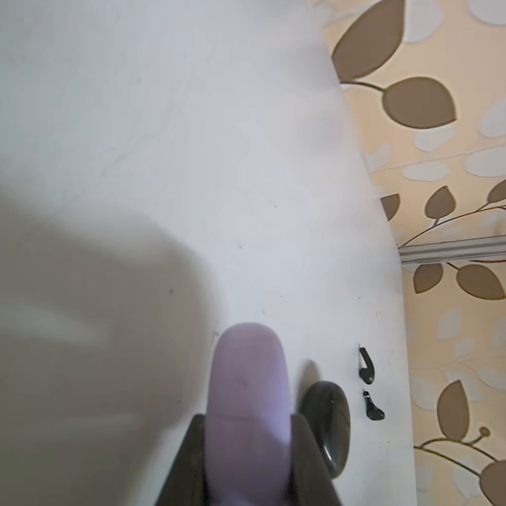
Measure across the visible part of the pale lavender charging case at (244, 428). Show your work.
Real size ≈ 1.9 cm
Edges: (205, 428), (290, 430)
Size in the image = √((290 - 205)² + (430 - 428)²) = 85 px
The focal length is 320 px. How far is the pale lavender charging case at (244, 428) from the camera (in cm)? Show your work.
Depth = focal length × real size / size in the image = 320 × 1.9 / 85 = 7.2 cm
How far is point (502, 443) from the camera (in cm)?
59.3
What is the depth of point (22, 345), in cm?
7.0
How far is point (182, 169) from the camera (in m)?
0.12
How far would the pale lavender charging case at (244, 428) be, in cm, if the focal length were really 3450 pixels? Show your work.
Depth = focal length × real size / size in the image = 3450 × 1.9 / 85 = 77.1 cm
